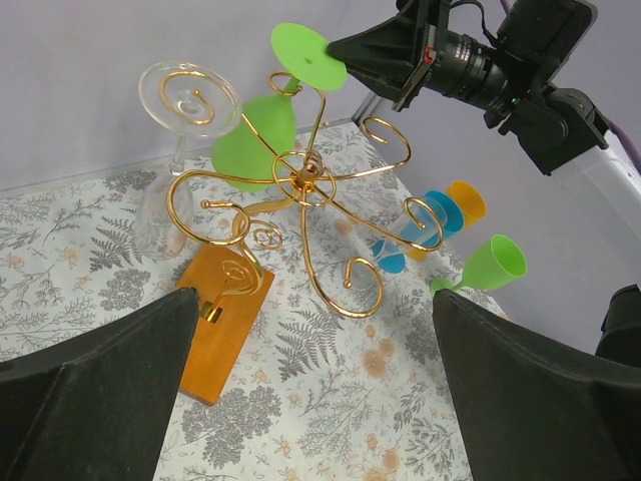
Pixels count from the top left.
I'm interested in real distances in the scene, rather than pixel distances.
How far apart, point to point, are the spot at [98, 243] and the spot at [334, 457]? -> 44.0cm
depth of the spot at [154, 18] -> 44.9cm
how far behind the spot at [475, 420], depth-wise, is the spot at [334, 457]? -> 42.2cm
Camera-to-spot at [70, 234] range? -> 52.4cm
